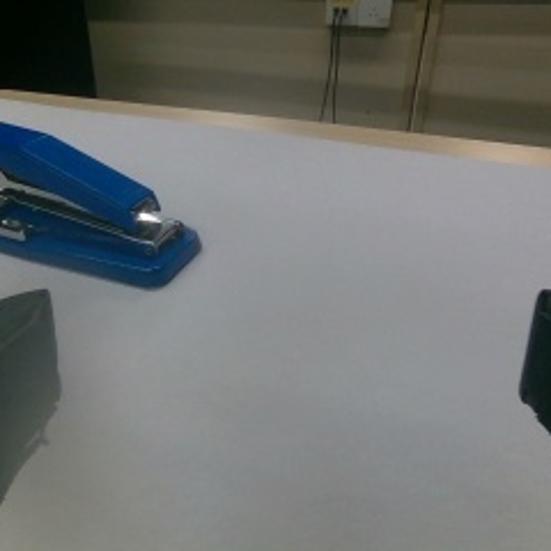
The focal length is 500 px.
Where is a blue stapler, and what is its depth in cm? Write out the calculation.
Position in the image: (72, 216)
Edges: (65, 268), (93, 159)
Apparent size = √((93 − 65)² + (268 − 159)²) = 113 px
True size ≈ 6.0 cm
Distance = focal length × true size / apparent size = 500 × 6.0 / 113 = 26.5 cm
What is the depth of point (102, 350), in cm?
21.5
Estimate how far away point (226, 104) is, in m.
1.559
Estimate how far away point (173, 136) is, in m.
0.428
